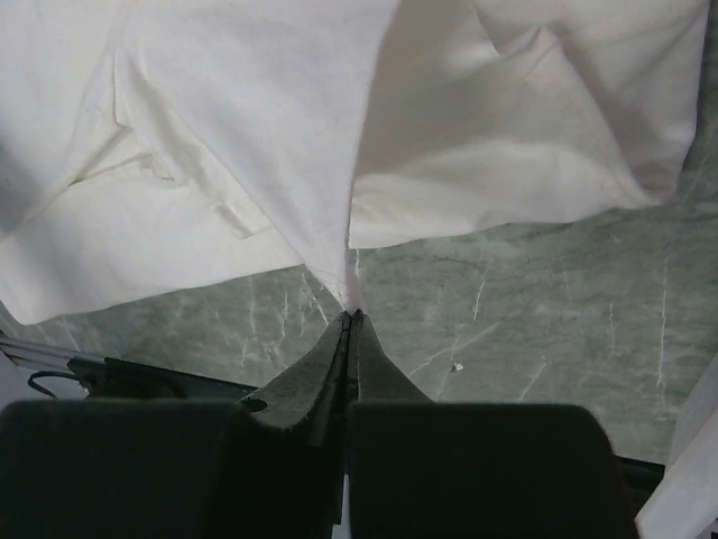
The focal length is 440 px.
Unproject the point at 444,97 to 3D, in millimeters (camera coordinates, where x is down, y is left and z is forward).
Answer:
(-72, -32, 185)

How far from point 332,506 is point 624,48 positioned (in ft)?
0.57

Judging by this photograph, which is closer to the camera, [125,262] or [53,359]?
[125,262]

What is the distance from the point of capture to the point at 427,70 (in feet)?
0.58

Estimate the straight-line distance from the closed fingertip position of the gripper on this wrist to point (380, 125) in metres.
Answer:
0.10

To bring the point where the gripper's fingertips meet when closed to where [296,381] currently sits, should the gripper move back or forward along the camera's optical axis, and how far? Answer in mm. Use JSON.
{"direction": "back", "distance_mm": 62}

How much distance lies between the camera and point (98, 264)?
1.292 ft

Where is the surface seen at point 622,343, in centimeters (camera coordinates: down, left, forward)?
(4.1, -13.7, 23.6)

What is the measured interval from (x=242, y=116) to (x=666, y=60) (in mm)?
166

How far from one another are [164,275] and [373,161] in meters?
0.23

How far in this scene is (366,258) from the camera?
0.880ft

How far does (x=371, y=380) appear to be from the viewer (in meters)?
0.09

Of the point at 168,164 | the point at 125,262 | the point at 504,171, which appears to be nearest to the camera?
the point at 504,171

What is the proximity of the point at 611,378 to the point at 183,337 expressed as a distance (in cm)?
36.3

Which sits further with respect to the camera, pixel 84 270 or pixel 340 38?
pixel 84 270

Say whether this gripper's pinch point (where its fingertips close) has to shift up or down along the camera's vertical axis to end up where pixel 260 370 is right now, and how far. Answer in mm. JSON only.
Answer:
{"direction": "down", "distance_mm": 77}

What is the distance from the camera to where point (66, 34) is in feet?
0.81

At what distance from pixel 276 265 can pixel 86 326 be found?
13.68 inches

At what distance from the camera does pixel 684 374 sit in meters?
0.23

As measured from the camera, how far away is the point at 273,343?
14.54 inches

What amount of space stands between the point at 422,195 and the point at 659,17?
0.11m

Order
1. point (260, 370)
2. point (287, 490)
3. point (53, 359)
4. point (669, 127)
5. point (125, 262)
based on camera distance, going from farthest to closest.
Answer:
point (53, 359), point (260, 370), point (125, 262), point (669, 127), point (287, 490)

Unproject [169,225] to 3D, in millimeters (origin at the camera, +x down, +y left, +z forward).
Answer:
(-30, 140, 311)

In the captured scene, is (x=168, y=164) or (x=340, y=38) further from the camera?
(x=168, y=164)

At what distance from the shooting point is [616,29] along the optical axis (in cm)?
15.4

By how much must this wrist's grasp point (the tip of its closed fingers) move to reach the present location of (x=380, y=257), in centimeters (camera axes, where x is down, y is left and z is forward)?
(-2.4, -1.3, 11.4)

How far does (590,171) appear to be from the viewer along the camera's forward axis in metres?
0.19
